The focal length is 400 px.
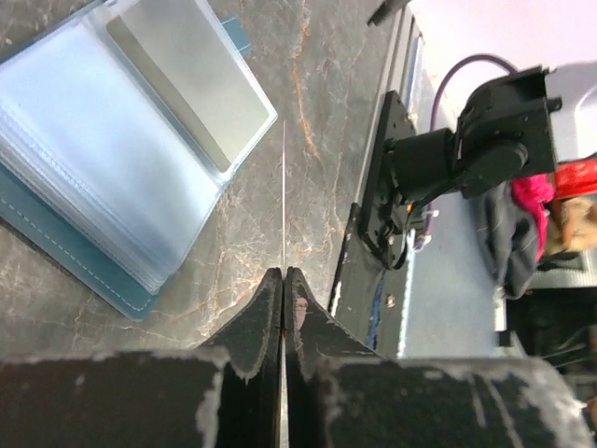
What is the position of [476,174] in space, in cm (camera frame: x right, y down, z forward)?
(14.8, -4.2, 33.9)

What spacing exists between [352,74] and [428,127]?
0.208 meters

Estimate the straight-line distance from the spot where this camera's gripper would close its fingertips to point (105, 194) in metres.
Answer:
0.075

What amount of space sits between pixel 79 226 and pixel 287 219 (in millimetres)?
144

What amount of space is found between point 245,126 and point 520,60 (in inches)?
21.69

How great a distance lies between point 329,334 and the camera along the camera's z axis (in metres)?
0.084

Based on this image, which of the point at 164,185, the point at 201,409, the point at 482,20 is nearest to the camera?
the point at 201,409

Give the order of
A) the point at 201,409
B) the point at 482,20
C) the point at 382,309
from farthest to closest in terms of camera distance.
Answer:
the point at 482,20 > the point at 382,309 > the point at 201,409

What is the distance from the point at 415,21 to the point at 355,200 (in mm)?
381

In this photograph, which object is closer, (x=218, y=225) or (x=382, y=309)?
(x=218, y=225)

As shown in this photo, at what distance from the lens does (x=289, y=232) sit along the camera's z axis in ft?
0.885

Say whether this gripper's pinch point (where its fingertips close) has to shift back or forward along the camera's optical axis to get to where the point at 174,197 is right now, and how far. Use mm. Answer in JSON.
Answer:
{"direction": "forward", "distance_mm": 30}

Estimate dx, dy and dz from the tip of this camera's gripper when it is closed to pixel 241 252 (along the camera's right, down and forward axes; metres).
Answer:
(-0.027, -0.003, 0.080)

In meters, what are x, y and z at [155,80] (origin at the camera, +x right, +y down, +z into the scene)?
(-0.065, -0.065, 0.182)

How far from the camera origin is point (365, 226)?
13.74 inches

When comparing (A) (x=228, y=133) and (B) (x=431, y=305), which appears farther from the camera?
(B) (x=431, y=305)

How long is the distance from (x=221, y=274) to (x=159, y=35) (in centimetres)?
12.2

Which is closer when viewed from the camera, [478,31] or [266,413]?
[266,413]

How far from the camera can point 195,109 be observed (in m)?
0.199

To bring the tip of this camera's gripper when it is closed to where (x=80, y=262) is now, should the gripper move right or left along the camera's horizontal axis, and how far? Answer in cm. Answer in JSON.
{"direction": "left", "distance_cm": 7.7}

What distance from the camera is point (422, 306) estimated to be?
44.5 centimetres

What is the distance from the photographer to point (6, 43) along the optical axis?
5.68 inches

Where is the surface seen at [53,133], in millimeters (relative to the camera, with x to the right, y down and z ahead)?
(-87, -32, 139)

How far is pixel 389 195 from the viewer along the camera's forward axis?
0.391m

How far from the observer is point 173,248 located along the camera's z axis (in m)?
0.172

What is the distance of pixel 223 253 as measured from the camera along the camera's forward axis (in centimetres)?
21.8

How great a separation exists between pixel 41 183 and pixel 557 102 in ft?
1.082
